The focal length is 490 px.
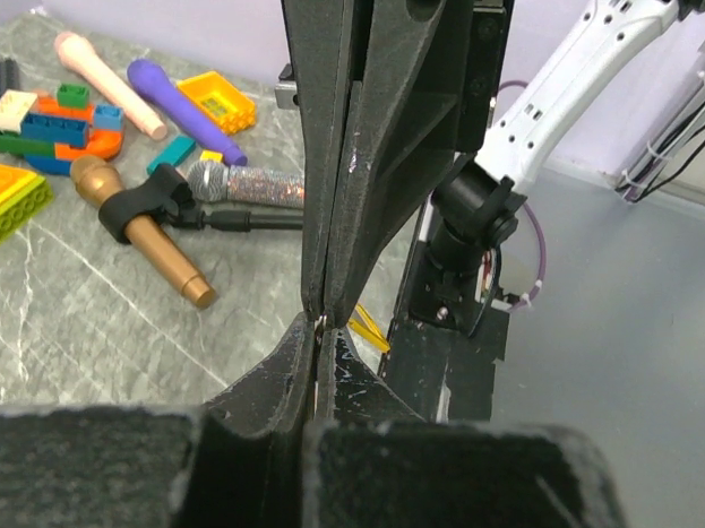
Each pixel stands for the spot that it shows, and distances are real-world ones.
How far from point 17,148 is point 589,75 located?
0.595 meters

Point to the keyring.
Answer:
(318, 321)

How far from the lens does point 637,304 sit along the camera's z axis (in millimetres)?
615

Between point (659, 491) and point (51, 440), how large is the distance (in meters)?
0.576

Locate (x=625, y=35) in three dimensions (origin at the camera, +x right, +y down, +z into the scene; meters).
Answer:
(0.227, -0.190, 0.408)

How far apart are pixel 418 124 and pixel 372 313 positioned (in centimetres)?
40.4

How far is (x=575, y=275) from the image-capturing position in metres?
0.625

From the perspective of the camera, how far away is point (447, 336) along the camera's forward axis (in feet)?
1.743

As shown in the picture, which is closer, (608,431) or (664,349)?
(608,431)

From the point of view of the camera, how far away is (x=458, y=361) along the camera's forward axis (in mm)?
515

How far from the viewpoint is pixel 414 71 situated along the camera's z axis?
117mm

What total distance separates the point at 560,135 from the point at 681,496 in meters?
0.366

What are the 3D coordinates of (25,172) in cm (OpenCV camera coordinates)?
(-36.2, -10.1, 53.0)

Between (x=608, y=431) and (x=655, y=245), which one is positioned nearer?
(x=608, y=431)

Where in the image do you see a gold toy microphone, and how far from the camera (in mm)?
(139,231), 508 mm

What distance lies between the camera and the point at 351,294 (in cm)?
12.8

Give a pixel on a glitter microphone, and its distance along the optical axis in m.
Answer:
(243, 185), 0.576 m

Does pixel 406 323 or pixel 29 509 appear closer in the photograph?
pixel 29 509

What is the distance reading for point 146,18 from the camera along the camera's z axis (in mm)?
779

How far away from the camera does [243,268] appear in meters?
0.544

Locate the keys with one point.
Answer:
(369, 328)
